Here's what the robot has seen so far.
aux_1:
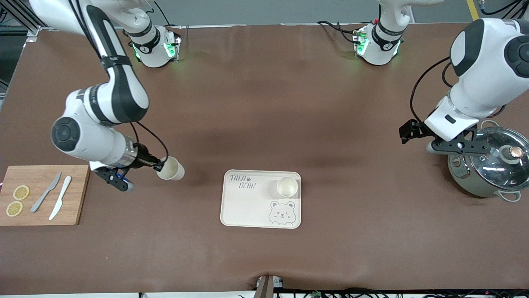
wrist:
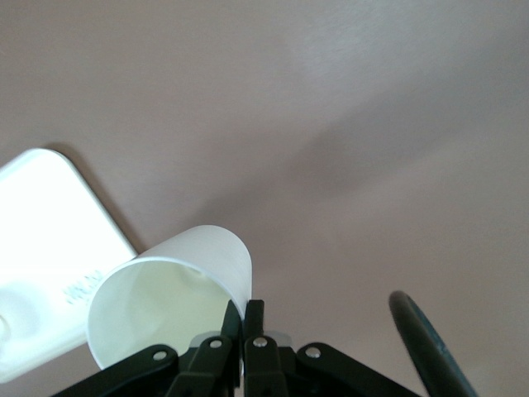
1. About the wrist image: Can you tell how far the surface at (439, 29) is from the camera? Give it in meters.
0.284
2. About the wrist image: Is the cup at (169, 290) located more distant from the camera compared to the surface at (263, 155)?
Nope.
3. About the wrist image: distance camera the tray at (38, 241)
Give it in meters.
0.372
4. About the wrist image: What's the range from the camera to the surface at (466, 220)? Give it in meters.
0.332
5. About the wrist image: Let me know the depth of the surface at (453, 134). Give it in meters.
0.309
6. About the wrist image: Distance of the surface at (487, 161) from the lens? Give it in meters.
0.313
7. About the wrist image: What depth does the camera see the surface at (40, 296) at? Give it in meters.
0.394
